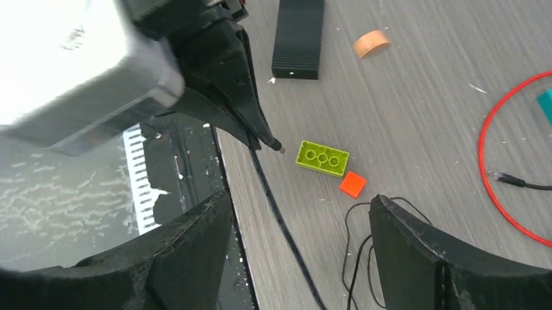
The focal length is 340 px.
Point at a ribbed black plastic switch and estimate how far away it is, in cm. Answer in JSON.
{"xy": [295, 61], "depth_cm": 47.1}
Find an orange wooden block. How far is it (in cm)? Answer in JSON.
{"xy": [352, 185], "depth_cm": 42.5}
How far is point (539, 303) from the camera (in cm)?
4.7
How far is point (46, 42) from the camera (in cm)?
7.1
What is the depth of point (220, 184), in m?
0.46
